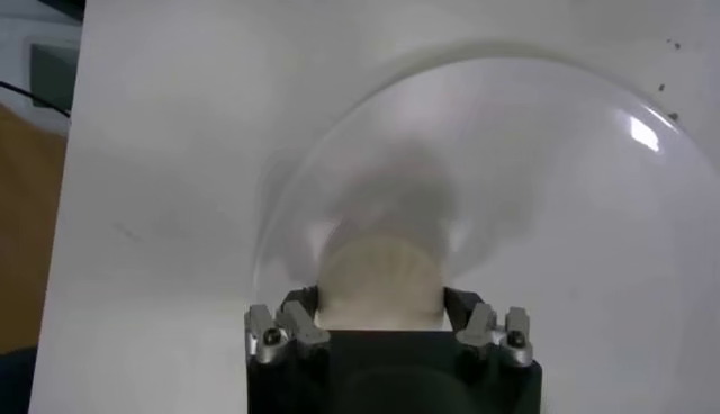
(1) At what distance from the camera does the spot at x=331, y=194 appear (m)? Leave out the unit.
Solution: 0.230
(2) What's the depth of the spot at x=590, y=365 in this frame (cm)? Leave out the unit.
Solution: 24.9
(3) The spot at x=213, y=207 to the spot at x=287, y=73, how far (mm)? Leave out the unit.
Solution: 102
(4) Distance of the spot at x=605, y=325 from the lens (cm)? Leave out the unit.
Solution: 25.0
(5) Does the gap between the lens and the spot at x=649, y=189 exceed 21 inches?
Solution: no
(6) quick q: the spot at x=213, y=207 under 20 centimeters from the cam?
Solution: no
